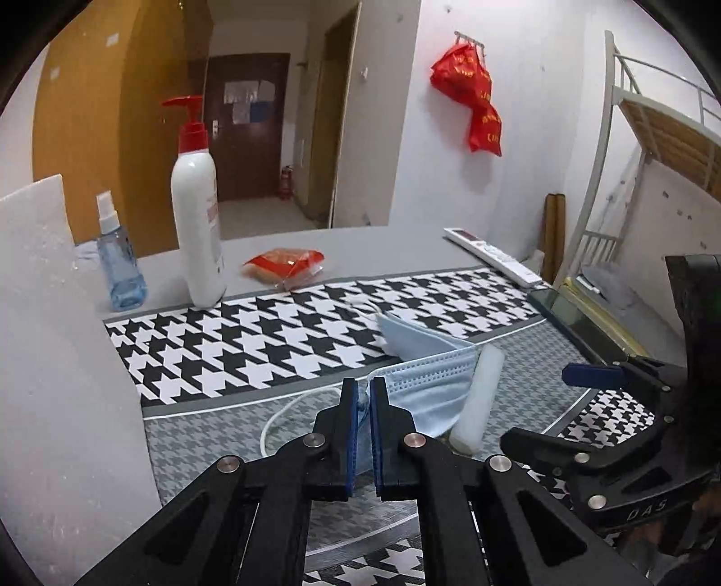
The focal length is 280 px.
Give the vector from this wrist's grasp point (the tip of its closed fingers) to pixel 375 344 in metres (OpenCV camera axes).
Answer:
(0.010, -0.010, 0.100)

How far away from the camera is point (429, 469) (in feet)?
0.209

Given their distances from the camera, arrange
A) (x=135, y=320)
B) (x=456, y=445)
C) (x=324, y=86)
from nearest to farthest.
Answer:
(x=456, y=445) → (x=135, y=320) → (x=324, y=86)

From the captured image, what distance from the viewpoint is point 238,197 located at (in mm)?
3167

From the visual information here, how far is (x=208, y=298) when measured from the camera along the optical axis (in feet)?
0.771

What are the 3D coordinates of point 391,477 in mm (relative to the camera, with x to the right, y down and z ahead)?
(8, 45, 67)

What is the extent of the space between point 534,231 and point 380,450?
7.429ft

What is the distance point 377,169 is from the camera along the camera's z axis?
4.309 ft

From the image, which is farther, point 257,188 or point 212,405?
point 257,188

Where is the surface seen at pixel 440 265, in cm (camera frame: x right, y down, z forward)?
(10.7, -6.6, 37.0)

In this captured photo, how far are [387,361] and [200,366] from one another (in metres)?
0.148

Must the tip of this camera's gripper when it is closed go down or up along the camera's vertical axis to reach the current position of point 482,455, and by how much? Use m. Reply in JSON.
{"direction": "down", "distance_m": 0.058}

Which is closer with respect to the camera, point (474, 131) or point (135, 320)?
point (135, 320)

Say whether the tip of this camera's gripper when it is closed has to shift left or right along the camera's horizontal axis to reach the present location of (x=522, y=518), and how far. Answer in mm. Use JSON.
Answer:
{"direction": "right", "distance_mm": 37}

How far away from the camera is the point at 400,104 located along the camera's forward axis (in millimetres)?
1000

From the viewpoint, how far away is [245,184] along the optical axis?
3.098 metres

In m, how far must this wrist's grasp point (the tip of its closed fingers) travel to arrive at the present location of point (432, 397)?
0.036

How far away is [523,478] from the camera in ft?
0.182

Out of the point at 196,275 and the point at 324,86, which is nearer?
the point at 196,275

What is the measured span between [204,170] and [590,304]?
1479 millimetres

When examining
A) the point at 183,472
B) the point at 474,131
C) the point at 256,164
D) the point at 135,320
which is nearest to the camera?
the point at 183,472

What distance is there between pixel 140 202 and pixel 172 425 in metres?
1.488

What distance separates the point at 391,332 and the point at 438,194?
51.96 inches

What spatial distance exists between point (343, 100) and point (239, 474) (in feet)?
7.015

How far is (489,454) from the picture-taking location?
15.3 cm

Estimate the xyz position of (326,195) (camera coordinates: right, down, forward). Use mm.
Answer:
(-362, -1160, 2531)

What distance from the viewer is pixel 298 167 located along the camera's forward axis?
289.8 centimetres
